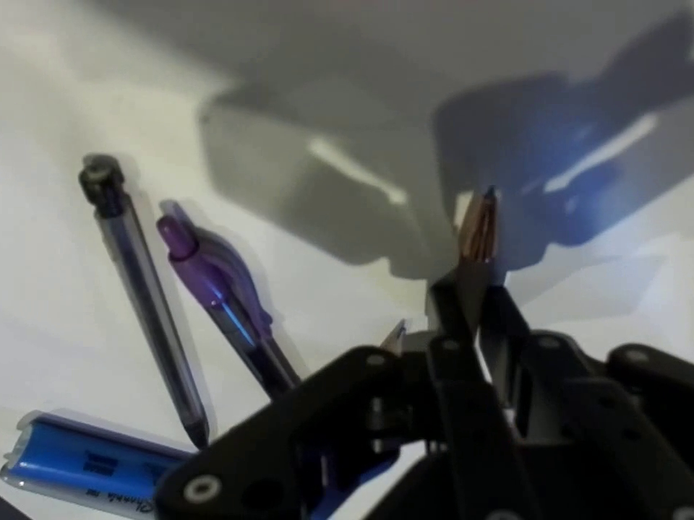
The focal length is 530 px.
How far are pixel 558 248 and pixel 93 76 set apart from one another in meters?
0.129

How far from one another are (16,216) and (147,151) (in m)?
0.040

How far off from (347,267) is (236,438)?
0.234 feet

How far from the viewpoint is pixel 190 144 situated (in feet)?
0.408

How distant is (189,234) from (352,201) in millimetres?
43

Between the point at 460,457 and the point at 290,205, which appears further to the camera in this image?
the point at 290,205

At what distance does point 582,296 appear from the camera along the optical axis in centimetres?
17.4

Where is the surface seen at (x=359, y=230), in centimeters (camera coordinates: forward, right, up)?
(14.6, 0.4, 0.8)

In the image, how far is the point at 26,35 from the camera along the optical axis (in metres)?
0.105

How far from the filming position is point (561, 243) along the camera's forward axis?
6.11 inches

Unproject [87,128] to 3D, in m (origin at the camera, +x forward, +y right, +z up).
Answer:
(0.120, -0.057, 0.029)

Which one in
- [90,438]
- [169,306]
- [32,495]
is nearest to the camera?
[169,306]

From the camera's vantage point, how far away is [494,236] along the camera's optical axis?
146mm

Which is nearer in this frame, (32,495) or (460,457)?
(460,457)

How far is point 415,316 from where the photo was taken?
6.92 inches

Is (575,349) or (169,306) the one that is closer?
(575,349)

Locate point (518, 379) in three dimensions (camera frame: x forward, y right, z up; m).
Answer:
(0.129, 0.042, -0.030)

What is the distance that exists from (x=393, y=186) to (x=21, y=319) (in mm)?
118

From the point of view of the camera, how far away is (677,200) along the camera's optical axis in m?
0.146

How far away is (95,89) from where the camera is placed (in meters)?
0.114

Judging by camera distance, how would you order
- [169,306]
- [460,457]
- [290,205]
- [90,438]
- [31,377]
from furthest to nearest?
1. [90,438]
2. [31,377]
3. [169,306]
4. [290,205]
5. [460,457]

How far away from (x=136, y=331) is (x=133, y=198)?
0.055 meters

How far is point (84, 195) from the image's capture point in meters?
0.133
